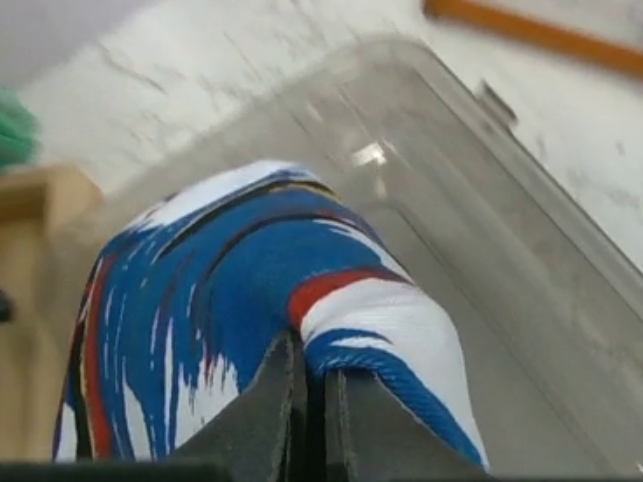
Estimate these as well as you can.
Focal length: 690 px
Operator: In three-dimensional space, how far apart are the spot at pixel <290, 140> and the spot at pixel <311, 255>?
A: 23.1 cm
B: 12.5 cm
C: 6.8 cm
D: 42.6 cm
Robot: D
Operator: The spot at pixel <605, 177> and the spot at pixel <250, 343>: which of them is farther from the lens?
A: the spot at pixel <605, 177>
B: the spot at pixel <250, 343>
Robot: A
Operator: Estimate depth: the spot at pixel <311, 255>.
A: 7.5 cm
B: 3.8 cm
C: 14.8 cm
D: 29.4 cm
Robot: C
